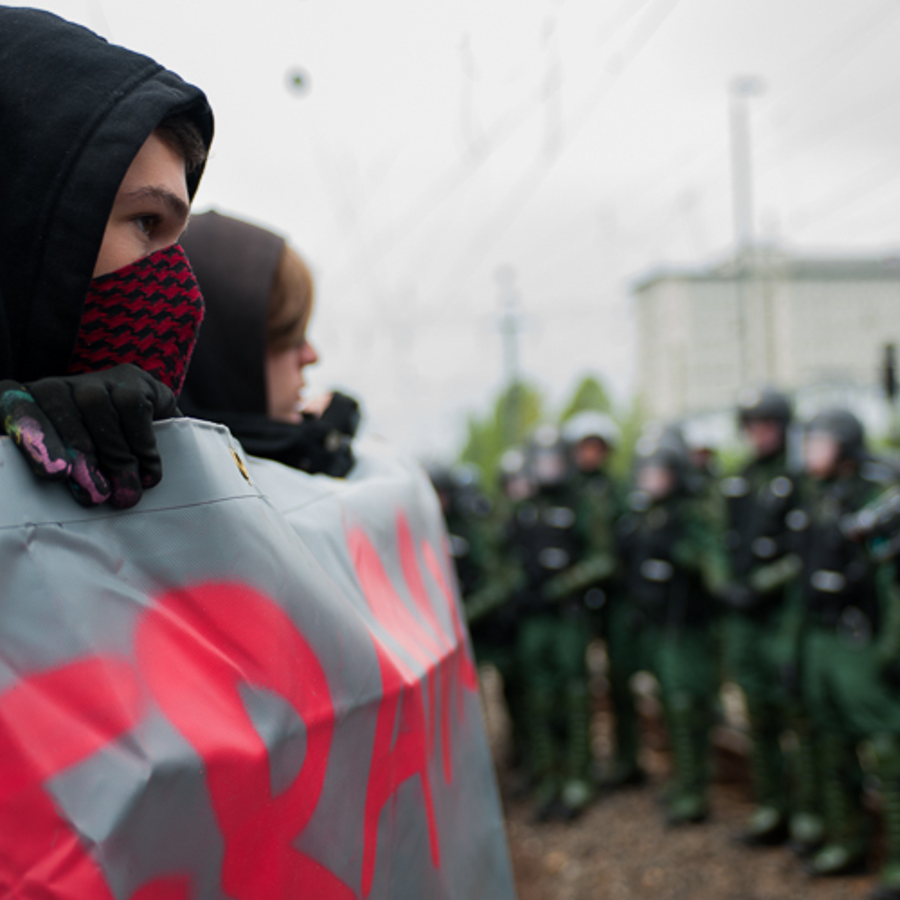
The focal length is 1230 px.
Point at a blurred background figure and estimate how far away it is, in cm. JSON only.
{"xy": [764, 607], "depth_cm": 463.0}
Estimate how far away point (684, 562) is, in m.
5.001
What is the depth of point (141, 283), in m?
1.443
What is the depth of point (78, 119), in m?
1.381
